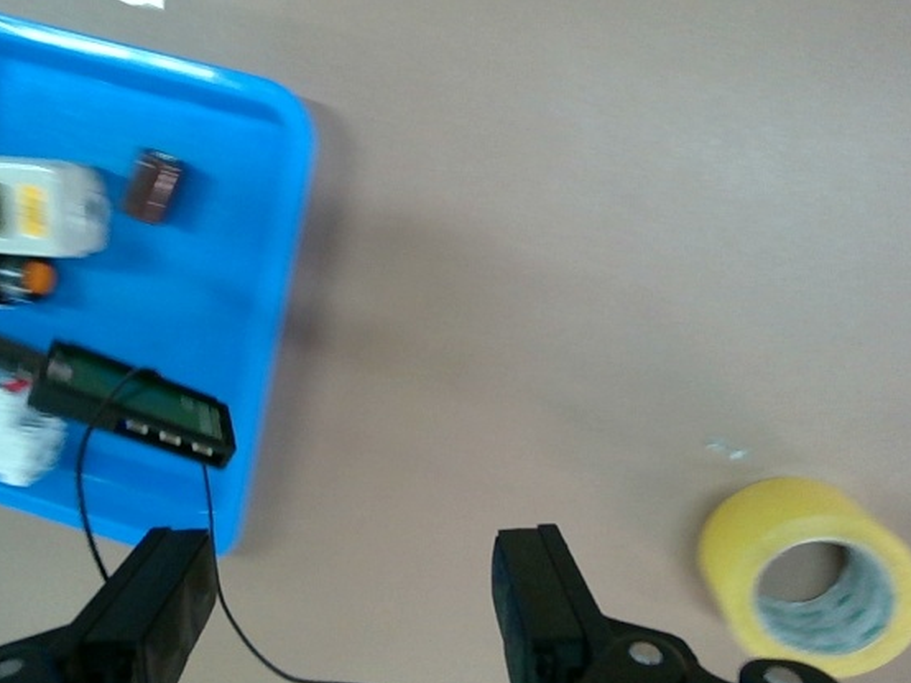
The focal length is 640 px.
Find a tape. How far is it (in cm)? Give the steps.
Location: (844, 632)
Edge pixels: (744, 645), (873, 516)
Span in pixels = √((873 − 744)² + (645 − 516)²) = 182 px
Real span ≈ 10.8 cm
Distance from the camera = focal length × real span / span in pixels = 640 × 10.8 / 182 = 38.0 cm
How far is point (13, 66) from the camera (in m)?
0.42
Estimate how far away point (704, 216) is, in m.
0.38
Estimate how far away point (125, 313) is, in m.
0.45
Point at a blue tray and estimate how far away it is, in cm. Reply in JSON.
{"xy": [183, 297], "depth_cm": 43.9}
